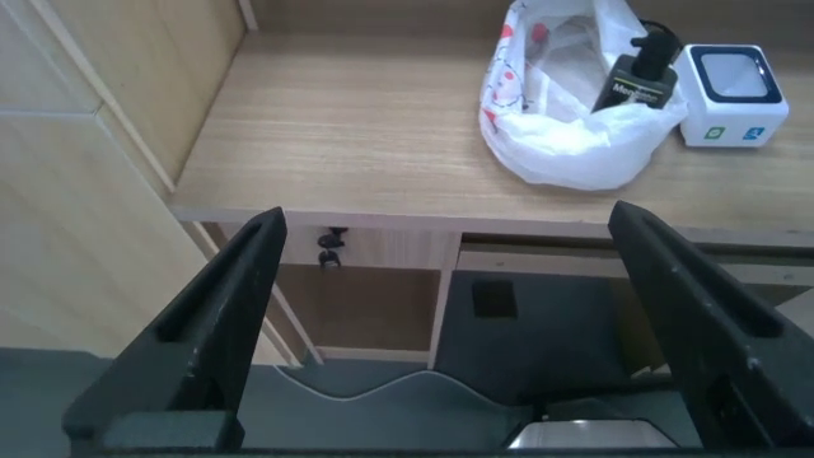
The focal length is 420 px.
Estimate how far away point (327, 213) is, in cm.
44.7
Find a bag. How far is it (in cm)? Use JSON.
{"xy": [569, 146], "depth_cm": 41.8}
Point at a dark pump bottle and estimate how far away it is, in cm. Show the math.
Location: (642, 78)
Edges: (615, 65), (672, 92)
Apparent size = sqrt((672 - 615)^2 + (92 - 65)^2) = 63 px
Physical size: about 6.2 cm
Depth = focal length * physical size / apparent size = 420 * 6.2 / 63 = 41.3 cm
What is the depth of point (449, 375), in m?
1.068
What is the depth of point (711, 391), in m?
0.085
